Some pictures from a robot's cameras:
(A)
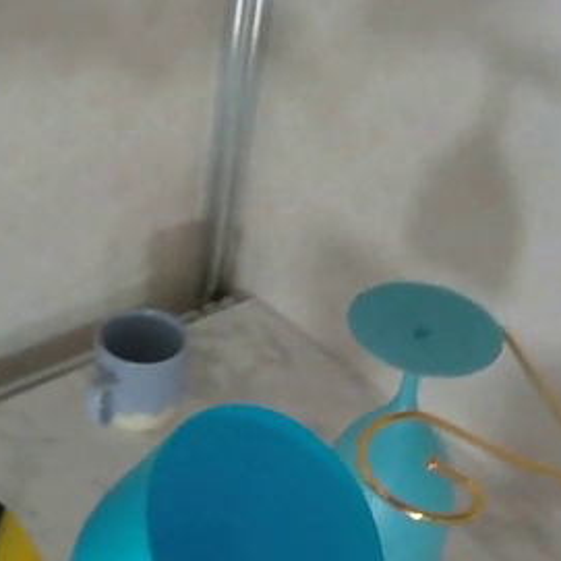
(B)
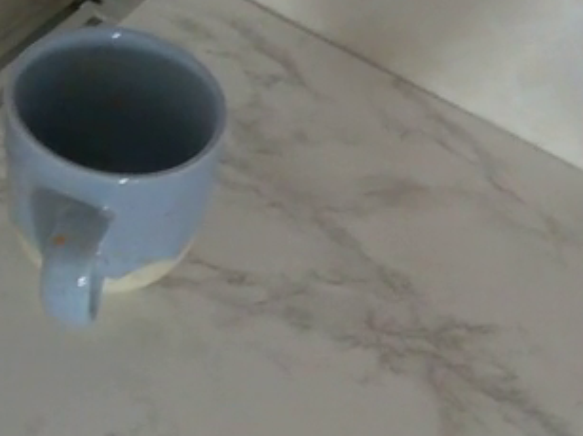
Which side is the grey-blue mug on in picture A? Left
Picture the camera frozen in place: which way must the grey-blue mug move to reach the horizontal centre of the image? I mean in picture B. Right
